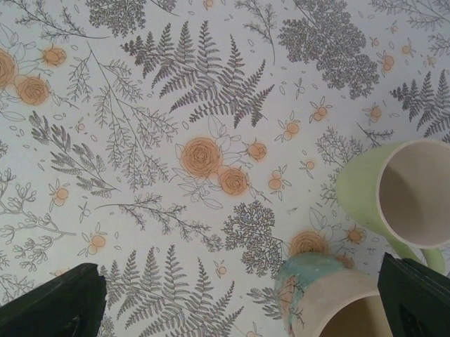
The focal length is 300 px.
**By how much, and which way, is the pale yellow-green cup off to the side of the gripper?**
right: 154 millimetres

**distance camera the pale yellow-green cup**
296 millimetres

